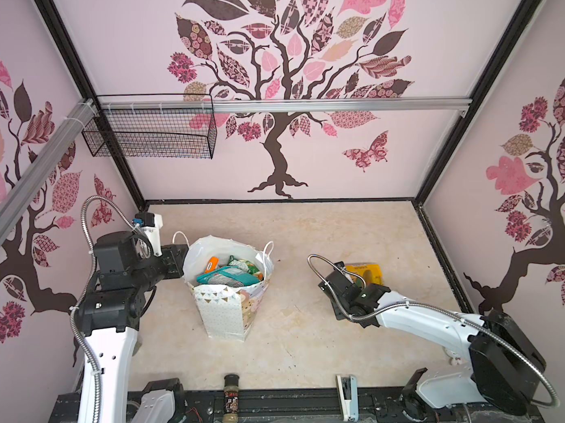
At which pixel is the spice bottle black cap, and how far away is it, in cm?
(231, 394), 74.9 cm
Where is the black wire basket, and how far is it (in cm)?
(127, 133), 122.8 cm
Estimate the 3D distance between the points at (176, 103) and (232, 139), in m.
0.23
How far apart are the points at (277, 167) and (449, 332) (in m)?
0.84
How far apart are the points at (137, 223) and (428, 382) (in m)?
0.68
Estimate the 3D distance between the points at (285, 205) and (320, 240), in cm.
23.0
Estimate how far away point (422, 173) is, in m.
1.21
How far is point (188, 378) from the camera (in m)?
0.81
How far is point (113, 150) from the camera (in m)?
1.02
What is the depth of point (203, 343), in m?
0.87
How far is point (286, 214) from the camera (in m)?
1.20
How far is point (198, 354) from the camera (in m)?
0.85
